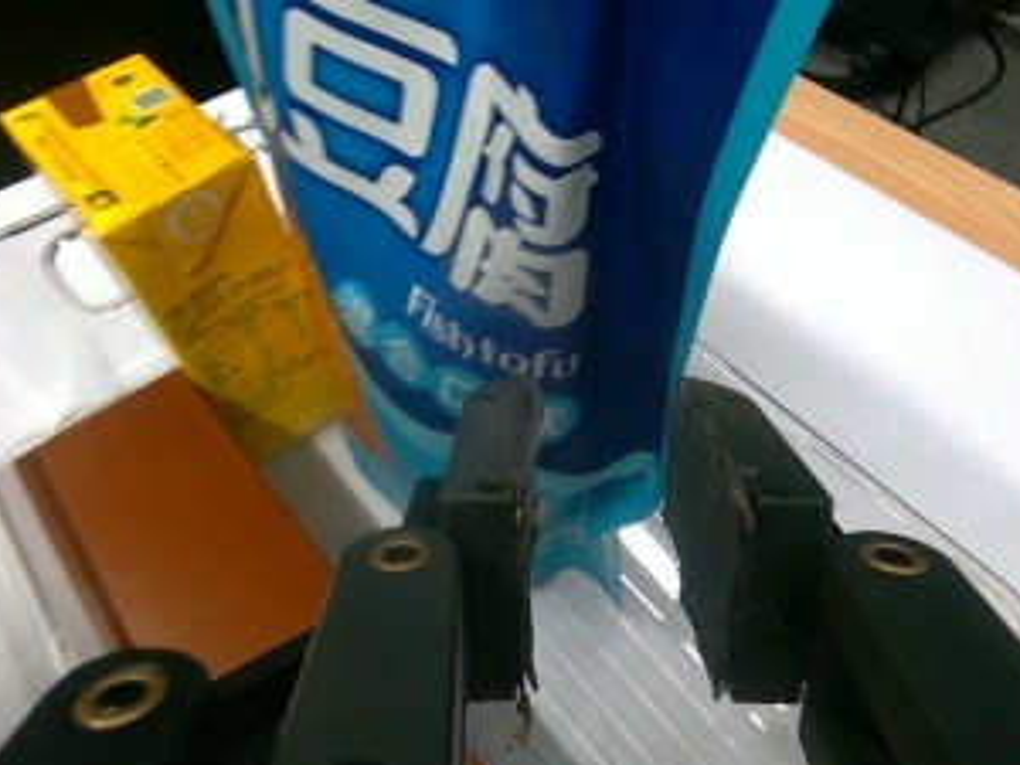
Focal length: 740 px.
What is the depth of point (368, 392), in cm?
17.6
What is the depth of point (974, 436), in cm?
25.8
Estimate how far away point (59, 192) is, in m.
0.178
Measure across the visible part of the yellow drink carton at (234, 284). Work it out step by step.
Physical span ≈ 12.0 cm
Endpoints: (80, 78), (333, 416)
Span in the image = √((333 - 80)² + (416 - 78)²) = 422 px
